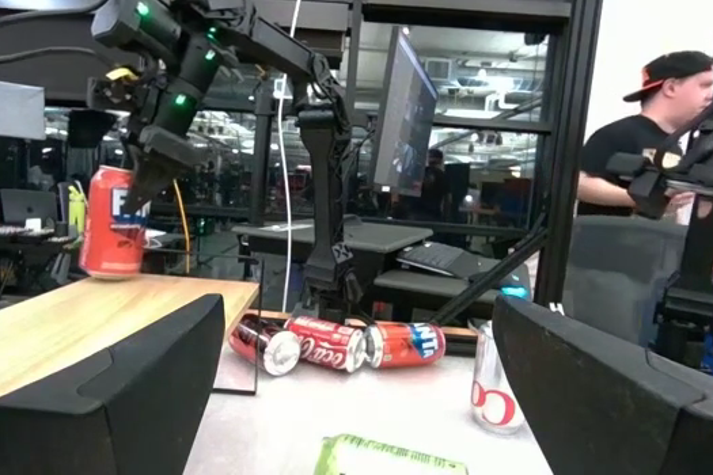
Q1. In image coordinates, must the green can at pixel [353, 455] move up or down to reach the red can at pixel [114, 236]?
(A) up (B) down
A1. A

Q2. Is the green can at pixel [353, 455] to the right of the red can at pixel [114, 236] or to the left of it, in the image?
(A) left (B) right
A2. B

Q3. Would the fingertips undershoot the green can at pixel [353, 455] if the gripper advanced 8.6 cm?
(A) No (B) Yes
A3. B

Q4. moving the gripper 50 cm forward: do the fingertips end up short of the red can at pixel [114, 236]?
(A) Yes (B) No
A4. B

